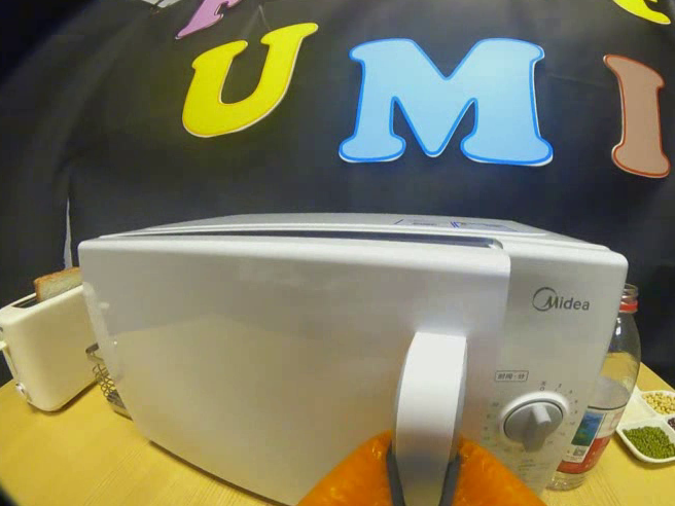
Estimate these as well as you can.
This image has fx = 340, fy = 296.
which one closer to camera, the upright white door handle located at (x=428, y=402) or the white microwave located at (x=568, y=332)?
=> The upright white door handle is the nearer one.
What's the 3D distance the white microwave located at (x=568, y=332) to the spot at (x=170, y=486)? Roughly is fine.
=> About 37 cm.
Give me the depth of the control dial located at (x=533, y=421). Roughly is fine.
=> Close to 14 cm.
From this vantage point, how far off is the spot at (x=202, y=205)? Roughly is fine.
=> Approximately 65 cm.
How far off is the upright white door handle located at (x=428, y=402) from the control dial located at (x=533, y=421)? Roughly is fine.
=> The distance is about 10 cm.
